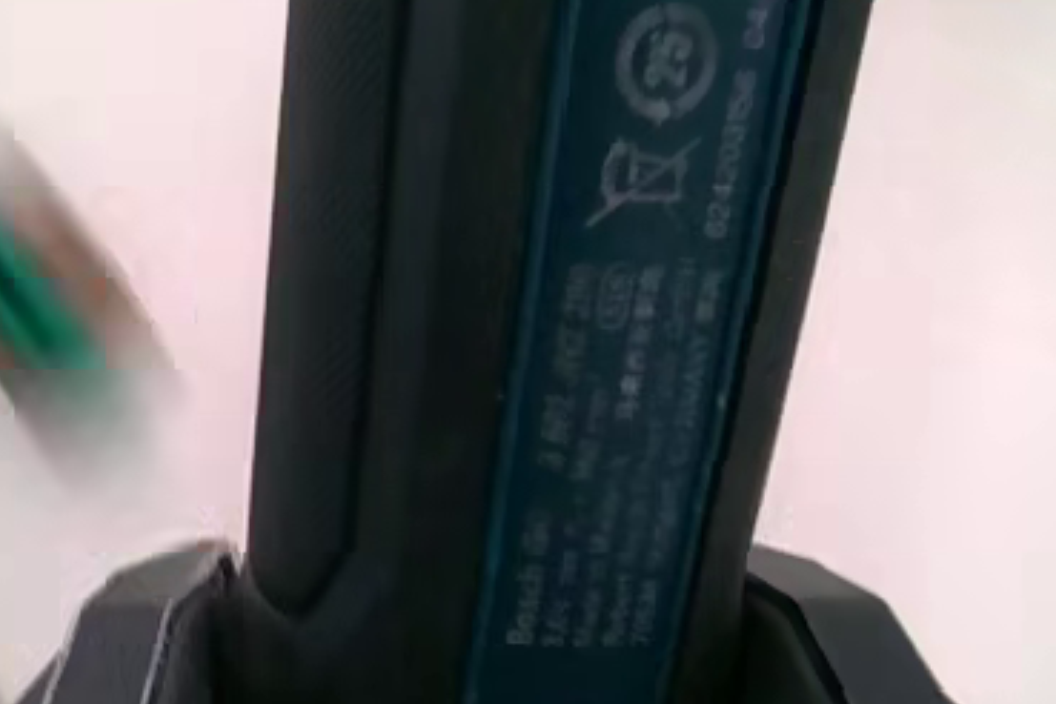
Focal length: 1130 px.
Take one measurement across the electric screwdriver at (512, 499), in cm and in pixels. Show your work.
Real size ≈ 3.2 cm
Edges: (254, 472), (750, 524)
Size in pixels = √((750 − 254)² + (524 − 472)²) = 499 px
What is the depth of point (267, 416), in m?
0.07
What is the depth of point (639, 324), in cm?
6.2
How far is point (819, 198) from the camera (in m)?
0.06
